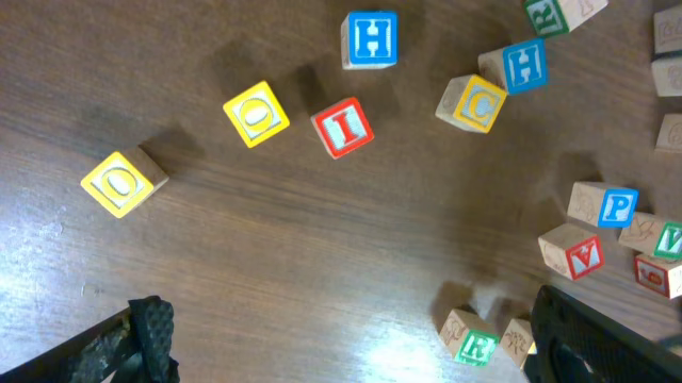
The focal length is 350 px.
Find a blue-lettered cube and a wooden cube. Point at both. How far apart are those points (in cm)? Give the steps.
Blue-lettered cube: at (513, 67), depth ≈ 22.9 cm
Wooden cube: at (126, 179), depth ≈ 20.8 cm
Difference across the image ≈ 25.6 cm
Depth difference = 22.9 - 20.8 = 2.1 cm
Total distance = √(difference across the image² + depth difference²) = √(25.6² + 2.1²) = 25.7 cm
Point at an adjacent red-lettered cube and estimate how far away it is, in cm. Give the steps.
Pixel: (342, 126)
Opposite edges: (320, 139), (364, 117)
Size in the image = √((364 - 320)² + (139 - 117)²) = 49 px
Physical size ≈ 3.1 cm
Distance from the camera = focal length × physical size / size in the image = 350 × 3.1 / 49 = 22.1 cm
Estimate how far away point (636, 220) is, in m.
0.297
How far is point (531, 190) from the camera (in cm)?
28.7
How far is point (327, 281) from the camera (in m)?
0.277
